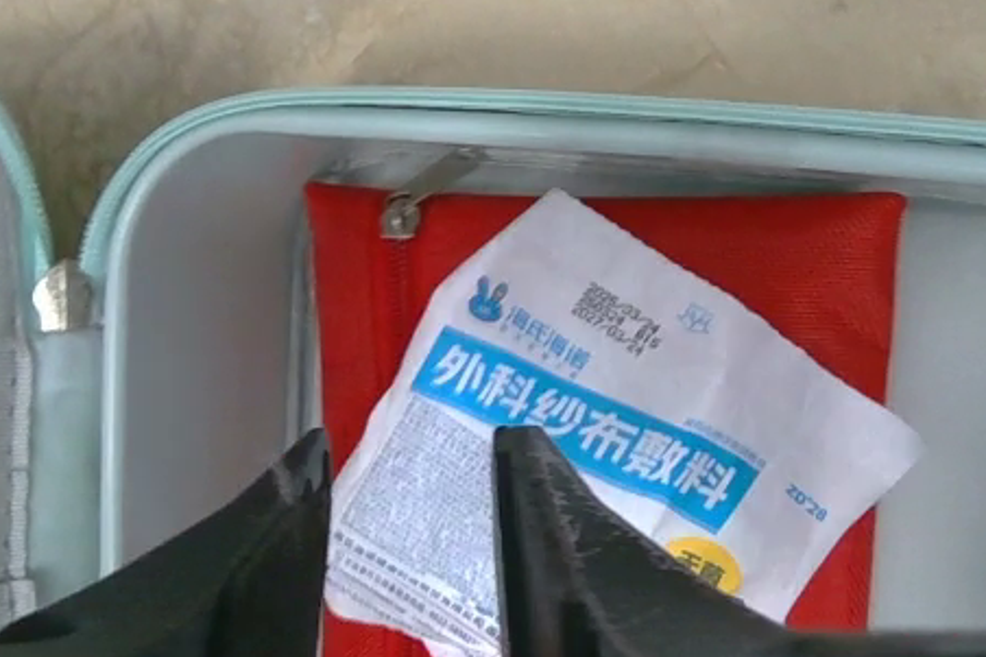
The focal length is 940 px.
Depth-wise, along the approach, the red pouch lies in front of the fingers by 5.5 cm.
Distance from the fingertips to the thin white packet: 5.1 cm.
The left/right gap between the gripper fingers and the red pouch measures 7.3 cm right.
